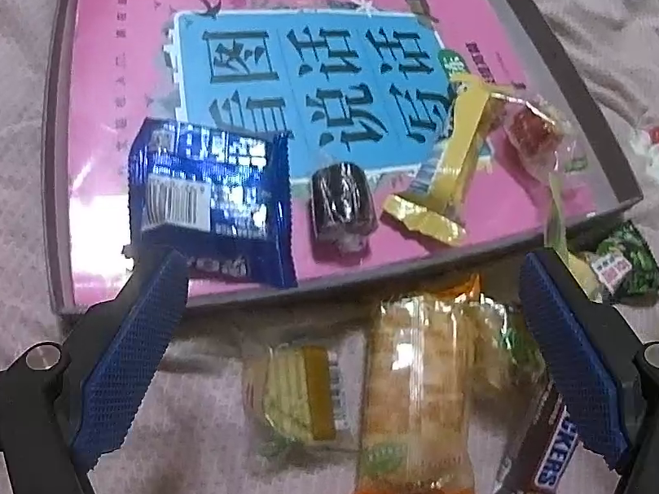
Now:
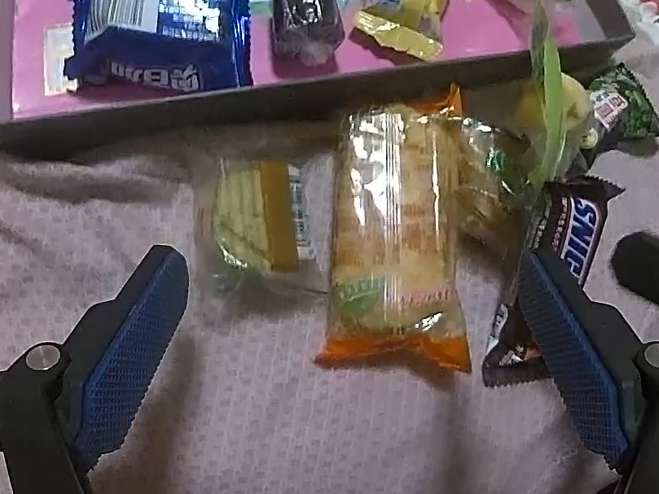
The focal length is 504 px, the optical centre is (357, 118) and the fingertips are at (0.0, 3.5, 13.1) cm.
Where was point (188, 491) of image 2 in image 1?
out of view
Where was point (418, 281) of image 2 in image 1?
[436, 447]
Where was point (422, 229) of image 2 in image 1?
[441, 405]
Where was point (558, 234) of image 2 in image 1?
[555, 411]
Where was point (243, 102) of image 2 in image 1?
[287, 297]
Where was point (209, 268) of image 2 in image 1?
[257, 433]
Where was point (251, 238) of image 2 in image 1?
[296, 415]
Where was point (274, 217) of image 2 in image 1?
[315, 397]
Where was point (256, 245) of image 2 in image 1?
[300, 420]
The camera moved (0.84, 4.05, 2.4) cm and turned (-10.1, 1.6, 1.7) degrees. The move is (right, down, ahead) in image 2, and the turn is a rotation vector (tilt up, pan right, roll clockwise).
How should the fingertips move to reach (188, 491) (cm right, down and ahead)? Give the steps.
Match in image 1: out of view, so can't triangulate
Depth ≈ 11.7 cm
Right of the camera ≈ -5.2 cm
Down from the camera ≈ 11.5 cm
From the fingertips = (right, down, depth) - fingertips = (-5.2, 11.5, 11.7) - (0.0, 3.5, 13.1) = (-5.2, 8.0, -1.4) cm
If I closed now, would that point be between the fingertips? no
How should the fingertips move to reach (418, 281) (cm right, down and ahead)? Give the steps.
Match in image 1: (436, 447)
Lens distortion: too large to triangulate
Depth ≈ 15.1 cm
Right of the camera ≈ 1.9 cm
Down from the camera ≈ 5.1 cm
From the fingertips = (right, down, depth) - fingertips = (1.9, 5.1, 15.1) - (0.0, 3.5, 13.1) = (1.9, 1.6, 2.0) cm
If I closed now, would that point be between the fingertips? no
